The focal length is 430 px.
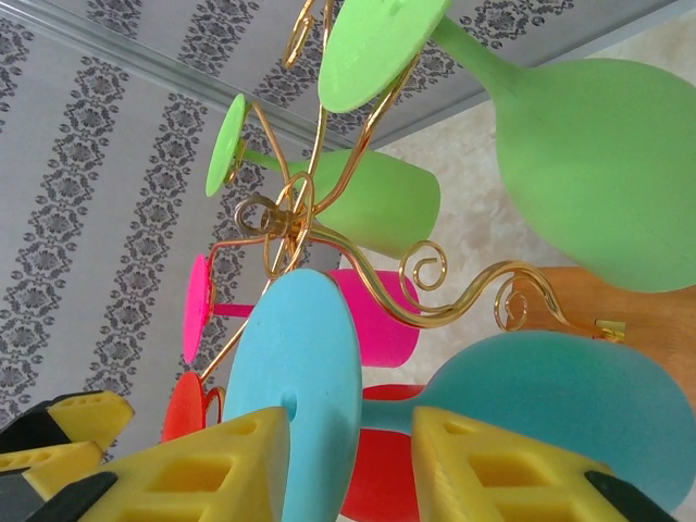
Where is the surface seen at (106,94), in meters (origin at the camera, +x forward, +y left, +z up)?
(0.703, 0.402, 0.285)

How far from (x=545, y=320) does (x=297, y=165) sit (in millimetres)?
278

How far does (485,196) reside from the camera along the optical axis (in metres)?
0.551

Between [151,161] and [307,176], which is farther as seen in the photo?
[151,161]

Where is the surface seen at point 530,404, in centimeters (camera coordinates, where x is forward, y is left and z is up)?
(14.3, -6.1, -4.6)

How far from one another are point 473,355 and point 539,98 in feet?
0.318

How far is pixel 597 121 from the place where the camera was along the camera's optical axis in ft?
0.493

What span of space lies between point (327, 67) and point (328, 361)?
108 millimetres

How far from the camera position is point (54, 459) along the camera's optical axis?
10.40 inches

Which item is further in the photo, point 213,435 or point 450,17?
point 450,17

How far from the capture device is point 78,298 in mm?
681

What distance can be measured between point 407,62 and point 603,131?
0.283 feet

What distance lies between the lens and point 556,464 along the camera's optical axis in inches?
2.57

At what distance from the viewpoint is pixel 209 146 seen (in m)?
0.790

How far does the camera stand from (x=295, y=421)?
0.110 m

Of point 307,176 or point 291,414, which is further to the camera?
point 307,176

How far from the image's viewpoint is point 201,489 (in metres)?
0.072
